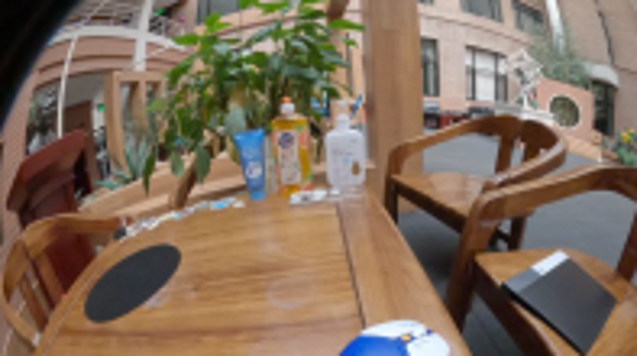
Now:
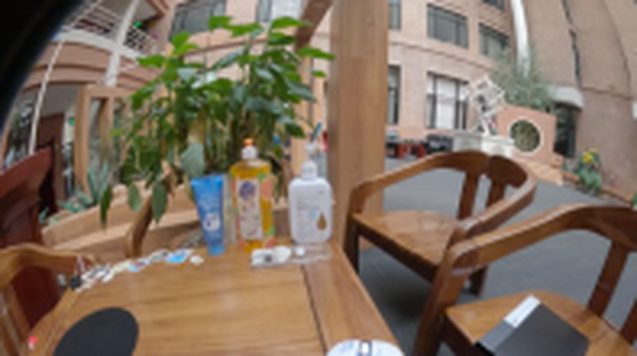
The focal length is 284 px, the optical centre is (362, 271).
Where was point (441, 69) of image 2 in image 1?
[479, 43]
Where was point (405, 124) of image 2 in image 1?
[446, 96]
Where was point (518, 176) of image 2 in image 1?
[550, 140]
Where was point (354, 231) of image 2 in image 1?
[392, 190]
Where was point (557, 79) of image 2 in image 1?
[592, 56]
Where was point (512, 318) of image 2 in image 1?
[539, 267]
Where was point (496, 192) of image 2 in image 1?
[529, 155]
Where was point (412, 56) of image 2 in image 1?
[448, 30]
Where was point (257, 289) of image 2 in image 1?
[293, 221]
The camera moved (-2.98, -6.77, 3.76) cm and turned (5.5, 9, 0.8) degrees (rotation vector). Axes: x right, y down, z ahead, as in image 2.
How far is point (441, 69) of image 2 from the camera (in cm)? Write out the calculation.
Match in image 1: (479, 43)
Lens distortion: too large to triangulate
Estimated depth: about 579.7 cm
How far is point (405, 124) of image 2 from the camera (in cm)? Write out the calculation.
Match in image 1: (446, 96)
Lens distortion: too large to triangulate
Estimated depth: about 629.1 cm
